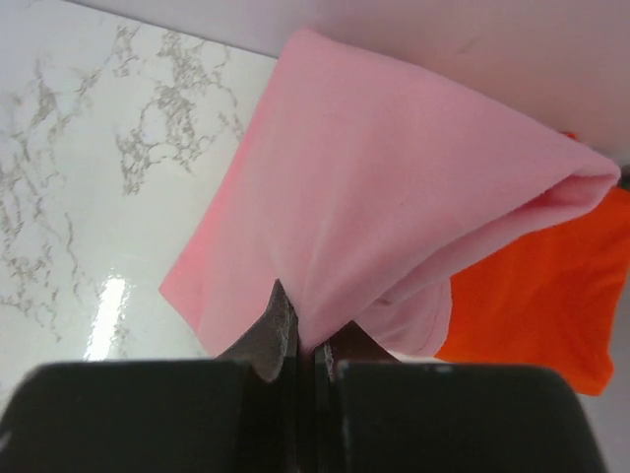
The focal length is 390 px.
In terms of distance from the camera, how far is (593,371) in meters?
0.277

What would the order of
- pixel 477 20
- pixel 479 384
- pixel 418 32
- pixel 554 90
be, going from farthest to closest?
pixel 554 90, pixel 418 32, pixel 477 20, pixel 479 384

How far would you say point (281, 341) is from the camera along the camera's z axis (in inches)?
3.45

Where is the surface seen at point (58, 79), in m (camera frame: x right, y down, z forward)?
(-0.202, -0.125, 0.301)

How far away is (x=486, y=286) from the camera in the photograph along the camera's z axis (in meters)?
0.285

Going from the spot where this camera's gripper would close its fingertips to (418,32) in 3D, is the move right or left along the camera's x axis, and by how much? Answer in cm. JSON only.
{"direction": "right", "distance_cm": 6.8}

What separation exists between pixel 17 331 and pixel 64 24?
0.243 m

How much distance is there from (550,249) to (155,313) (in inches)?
12.34

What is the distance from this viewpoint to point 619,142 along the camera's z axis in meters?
0.312

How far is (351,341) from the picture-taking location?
8.7cm

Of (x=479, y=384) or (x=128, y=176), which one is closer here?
(x=479, y=384)

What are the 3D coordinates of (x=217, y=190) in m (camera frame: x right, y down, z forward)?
(-0.076, -0.037, 0.306)

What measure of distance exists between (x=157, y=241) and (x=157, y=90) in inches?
4.80

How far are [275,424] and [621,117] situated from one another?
34.1 cm

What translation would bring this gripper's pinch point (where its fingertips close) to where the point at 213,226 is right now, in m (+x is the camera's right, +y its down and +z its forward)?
(-0.073, -0.029, 0.139)

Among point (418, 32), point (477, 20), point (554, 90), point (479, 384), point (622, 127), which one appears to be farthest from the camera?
point (622, 127)

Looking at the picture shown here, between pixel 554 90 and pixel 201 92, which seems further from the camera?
pixel 201 92

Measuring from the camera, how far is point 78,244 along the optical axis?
0.971 ft

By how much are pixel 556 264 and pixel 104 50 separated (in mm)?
397

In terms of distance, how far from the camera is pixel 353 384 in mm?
33

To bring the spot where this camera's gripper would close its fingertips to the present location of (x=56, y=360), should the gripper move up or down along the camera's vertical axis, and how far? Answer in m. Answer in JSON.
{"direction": "down", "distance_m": 0.073}

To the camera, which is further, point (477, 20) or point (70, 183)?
point (70, 183)

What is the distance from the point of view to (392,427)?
30 mm

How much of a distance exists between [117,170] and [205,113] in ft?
0.271

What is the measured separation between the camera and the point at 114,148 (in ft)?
0.991

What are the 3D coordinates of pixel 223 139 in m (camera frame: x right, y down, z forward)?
(-0.072, -0.079, 0.310)

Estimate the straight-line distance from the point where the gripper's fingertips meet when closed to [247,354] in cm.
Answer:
7.0
